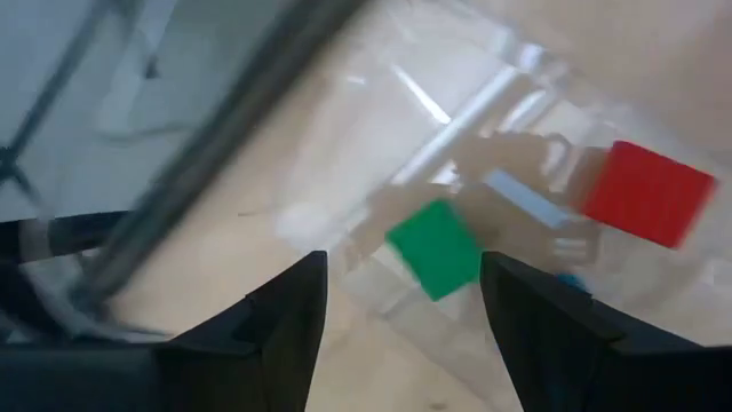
Input: Estimate depth: the red block at (647, 191).
(A) 7.2 centimeters
(B) 13.3 centimeters
Output: (B) 13.3 centimeters
Input: Has the surface at (70, 256) got more than 20 centimeters of space between it and the camera?
(A) Yes
(B) No
Output: (A) Yes
Input: How far into the scene is the small green block at (435, 248), counting from the camera?
(A) 16.0 centimeters
(B) 8.4 centimeters
(C) 30.4 centimeters
(D) 4.4 centimeters
Output: (A) 16.0 centimeters
Input: What's the z-distance of the surface at (333, 101) from the camera?
(A) 18.8 centimeters
(B) 38.1 centimeters
(C) 77.5 centimeters
Output: (A) 18.8 centimeters
